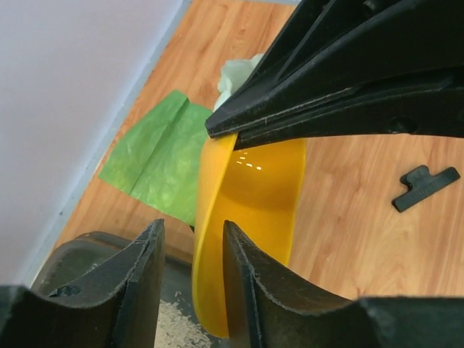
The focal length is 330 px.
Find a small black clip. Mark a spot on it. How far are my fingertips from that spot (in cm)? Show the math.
Where the fingertips would meet: pixel (192, 226), depth ≈ 14.9 cm
Small black clip: pixel (423, 183), depth ≈ 47.9 cm
Ahead = object depth − fingertip depth = 47.9 − 14.9 = 33.0 cm
Right of the fingertips ≈ 33.3 cm
Down from the fingertips ≈ -2.3 cm
Total distance = √(ahead² + right² + down²) = √(33.0² + 33.3² + (-2.3)²) = 46.9 cm
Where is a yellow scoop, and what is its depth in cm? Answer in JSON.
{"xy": [251, 177], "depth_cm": 19.1}
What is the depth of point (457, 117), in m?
0.096
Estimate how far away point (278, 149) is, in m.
0.186
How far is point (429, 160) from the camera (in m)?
0.501
